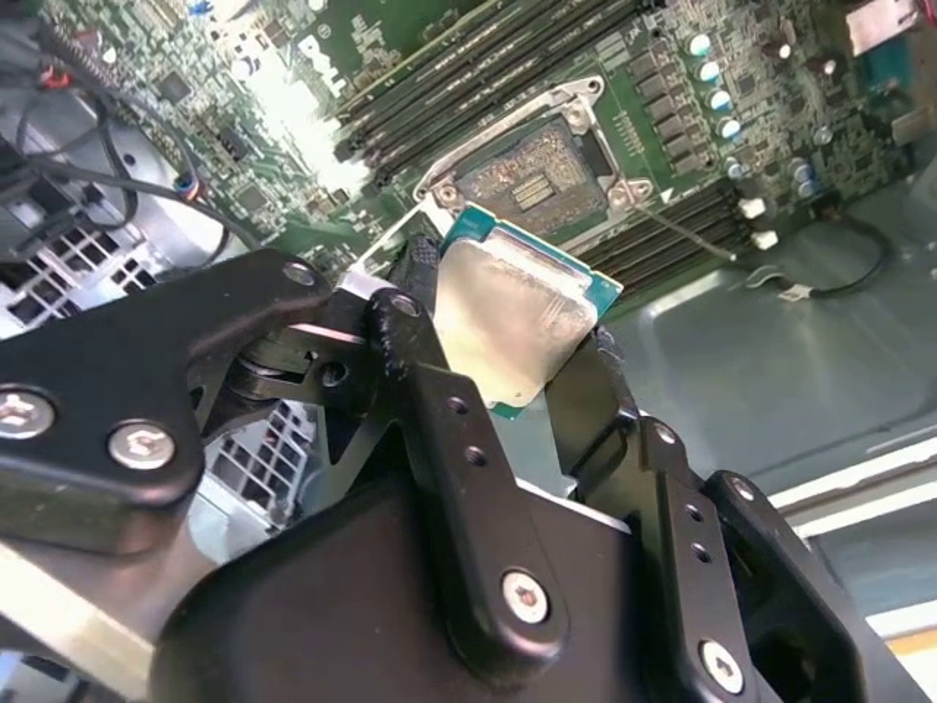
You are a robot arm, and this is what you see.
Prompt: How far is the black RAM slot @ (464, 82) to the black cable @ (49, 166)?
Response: 19.4 cm.

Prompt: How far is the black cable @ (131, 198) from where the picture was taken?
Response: 28.2 cm.

